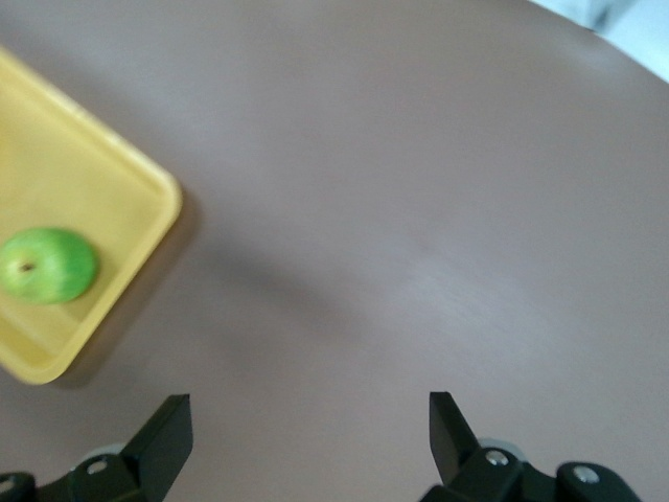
Prompt: Moving forward 200 mm along where it's aimed, does the hand stay short of the tray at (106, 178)?
Response: Yep.

Prompt: How far do I need to slide sideways to line up with the apple? Use a full sentence.
Response: For the fingers to line up with the apple, the hand should shift 263 mm left.

Prompt: Still short of the apple after the jaws advance 300 mm straight ahead?
Response: Nope.

Prompt: What's the left-right separation from the fingertips to the tray? Use a full sentence.
Response: The left/right displacement of the tray relative to the tool tip is 245 mm left.

